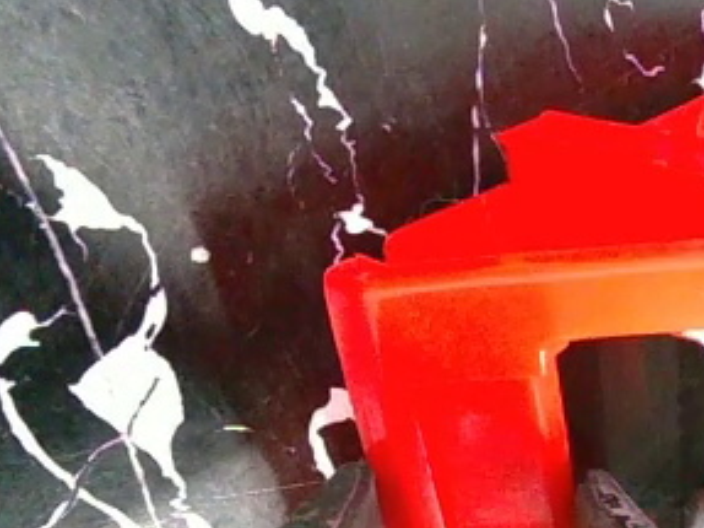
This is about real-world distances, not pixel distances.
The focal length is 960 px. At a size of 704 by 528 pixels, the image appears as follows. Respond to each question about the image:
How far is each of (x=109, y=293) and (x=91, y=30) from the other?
0.04 metres

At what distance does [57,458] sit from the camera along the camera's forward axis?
141mm

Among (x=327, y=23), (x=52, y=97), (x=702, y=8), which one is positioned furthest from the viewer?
(x=702, y=8)

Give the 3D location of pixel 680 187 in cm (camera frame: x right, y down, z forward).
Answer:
(4.9, -1.1, 13.9)

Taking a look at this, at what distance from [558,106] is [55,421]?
0.351 feet

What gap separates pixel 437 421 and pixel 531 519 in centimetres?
2.0

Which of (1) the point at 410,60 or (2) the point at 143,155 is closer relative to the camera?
(2) the point at 143,155

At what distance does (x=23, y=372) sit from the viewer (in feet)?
0.45

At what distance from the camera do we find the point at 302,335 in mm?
162

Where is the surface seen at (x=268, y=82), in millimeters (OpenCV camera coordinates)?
(-12, -27, 150)

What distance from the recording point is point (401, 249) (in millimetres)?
150

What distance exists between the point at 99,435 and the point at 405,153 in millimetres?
68

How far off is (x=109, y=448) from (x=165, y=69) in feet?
0.18

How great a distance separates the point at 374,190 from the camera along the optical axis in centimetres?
16.4

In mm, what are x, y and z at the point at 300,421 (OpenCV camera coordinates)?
(-9, 27, 164)

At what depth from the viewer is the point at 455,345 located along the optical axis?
0.396 ft

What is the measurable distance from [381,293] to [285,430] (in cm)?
5.1

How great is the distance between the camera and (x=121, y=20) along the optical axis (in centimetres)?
13.6

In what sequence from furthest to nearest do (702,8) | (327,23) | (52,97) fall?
1. (702,8)
2. (327,23)
3. (52,97)

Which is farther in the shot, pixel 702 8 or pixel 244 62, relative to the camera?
pixel 702 8

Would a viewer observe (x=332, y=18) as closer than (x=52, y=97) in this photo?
No

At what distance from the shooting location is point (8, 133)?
13.1 cm

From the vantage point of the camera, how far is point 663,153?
0.496 feet
